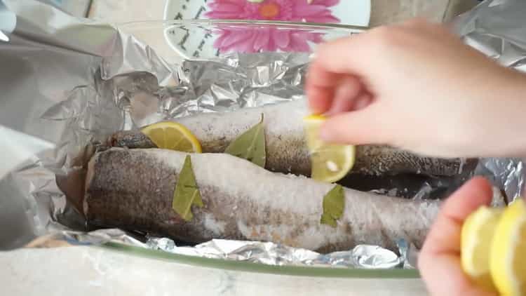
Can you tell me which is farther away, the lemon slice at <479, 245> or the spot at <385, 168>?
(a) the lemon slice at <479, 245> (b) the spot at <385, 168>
(b) the spot at <385, 168>

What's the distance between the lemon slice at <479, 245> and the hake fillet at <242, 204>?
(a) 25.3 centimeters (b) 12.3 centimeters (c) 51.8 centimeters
(a) 25.3 centimeters

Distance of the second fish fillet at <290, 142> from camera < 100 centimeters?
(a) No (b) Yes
(b) Yes

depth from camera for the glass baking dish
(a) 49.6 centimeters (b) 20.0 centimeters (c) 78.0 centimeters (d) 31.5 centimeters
(c) 78.0 centimeters

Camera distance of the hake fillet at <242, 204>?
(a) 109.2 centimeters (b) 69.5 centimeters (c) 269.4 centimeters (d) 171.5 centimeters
(b) 69.5 centimeters

